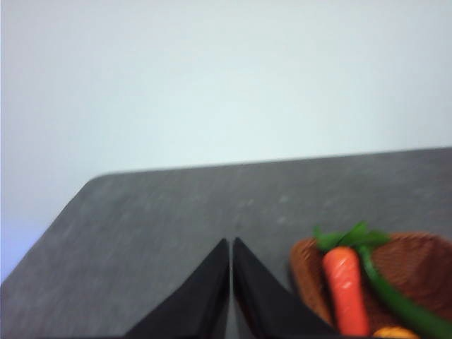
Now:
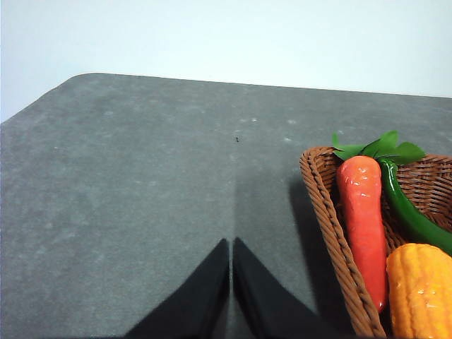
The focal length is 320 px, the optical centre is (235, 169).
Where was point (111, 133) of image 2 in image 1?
[130, 238]
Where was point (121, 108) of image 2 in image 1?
[135, 209]
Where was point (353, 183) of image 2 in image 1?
[334, 275]
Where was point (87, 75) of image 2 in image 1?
[100, 176]
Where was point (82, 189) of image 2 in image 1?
[113, 302]
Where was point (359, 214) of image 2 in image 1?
[343, 303]
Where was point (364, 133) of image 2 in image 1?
[348, 202]
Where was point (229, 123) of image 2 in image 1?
[229, 209]
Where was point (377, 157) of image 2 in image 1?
[353, 244]
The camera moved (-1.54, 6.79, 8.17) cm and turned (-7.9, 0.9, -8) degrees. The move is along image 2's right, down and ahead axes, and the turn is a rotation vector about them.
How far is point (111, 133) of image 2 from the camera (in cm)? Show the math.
In image 1: (130, 238)
Lens distortion: small
Corrected for the turn = (130, 238) rotated by (7.9, -0.9, 8) degrees = (121, 178)
Shift in y = 178 - 133 = 45 px
Pixels from centre = 178 - 169 = 9 px
Depth = (focal length · move down - pixels from centre · move ahead) / shift = (320 · 6.79 - 9 · 8.17) / 45 = (2172.8 - 73.53) / 45 = 2099.27 / 45 = 46.7 cm
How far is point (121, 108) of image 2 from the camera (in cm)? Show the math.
In image 1: (135, 209)
Lens distortion: small
Corrected for the turn = (135, 209) rotated by (7.9, -0.9, 8) degrees = (128, 150)
Shift in y = 150 - 108 = 42 px
Pixels from centre = 150 - 169 = -19 px
Depth = (focal length · move down - pixels from centre · move ahead) / shift = (320 · 6.79 - (-19) · 8.17) / 42 = (2172.8 - (-155.23)) / 42 = 2328.03 / 42 = 55.4 cm
